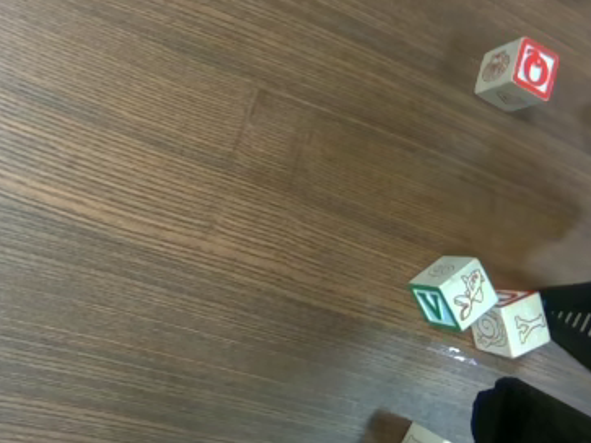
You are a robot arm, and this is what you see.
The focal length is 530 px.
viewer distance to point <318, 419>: 29.4 cm
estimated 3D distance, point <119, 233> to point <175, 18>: 11.6 cm
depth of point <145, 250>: 25.9 cm
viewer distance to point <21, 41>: 24.0 cm
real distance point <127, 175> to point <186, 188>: 3.0 cm
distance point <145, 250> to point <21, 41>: 11.7 cm
